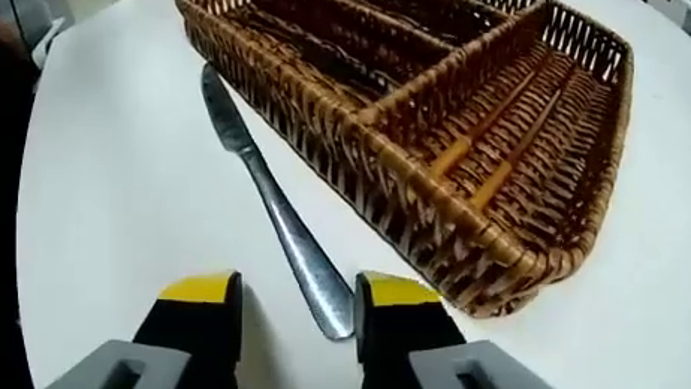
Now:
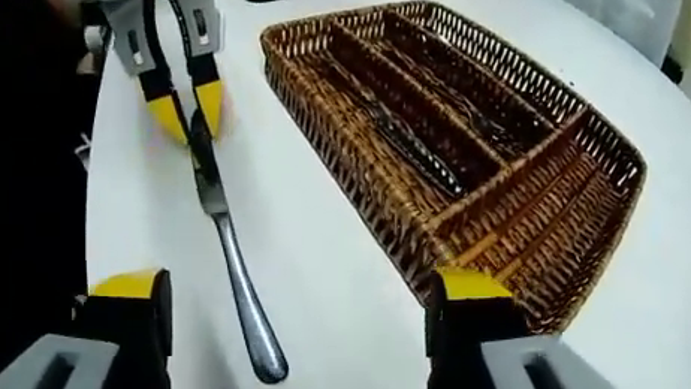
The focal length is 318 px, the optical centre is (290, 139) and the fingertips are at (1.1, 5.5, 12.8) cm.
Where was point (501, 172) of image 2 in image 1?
[452, 55]
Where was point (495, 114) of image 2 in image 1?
[443, 21]
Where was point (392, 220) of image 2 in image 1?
[321, 133]
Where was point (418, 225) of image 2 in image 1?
[342, 117]
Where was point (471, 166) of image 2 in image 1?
[417, 68]
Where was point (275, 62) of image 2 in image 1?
[193, 16]
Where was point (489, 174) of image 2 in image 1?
[437, 60]
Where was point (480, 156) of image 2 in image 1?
[423, 50]
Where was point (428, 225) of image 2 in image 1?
[357, 116]
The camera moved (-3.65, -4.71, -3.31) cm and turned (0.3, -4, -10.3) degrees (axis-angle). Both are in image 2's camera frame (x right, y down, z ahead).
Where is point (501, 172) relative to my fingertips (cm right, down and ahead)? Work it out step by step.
Same point in image 1: (452, 55)
Lens distortion: too large to triangulate
Estimated depth ≈ 17.0 cm
Right of the camera ≈ 13.5 cm
Down from the camera ≈ 2.2 cm
From the fingertips = (right, down, depth) - fingertips = (13.5, 2.2, 17.0) - (1.1, 5.5, 12.8) = (12.4, -3.3, 4.2) cm
If I closed now, would that point be between the fingertips? no
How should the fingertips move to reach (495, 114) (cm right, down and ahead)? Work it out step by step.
Same point in image 1: (443, 21)
Lens distortion: too large to triangulate
Estimated depth ≈ 25.9 cm
Right of the camera ≈ 19.7 cm
Down from the camera ≈ -2.4 cm
From the fingertips = (right, down, depth) - fingertips = (19.7, -2.4, 25.9) - (1.1, 5.5, 12.8) = (18.6, -7.9, 13.1) cm
If I closed now, would that point be between the fingertips? no
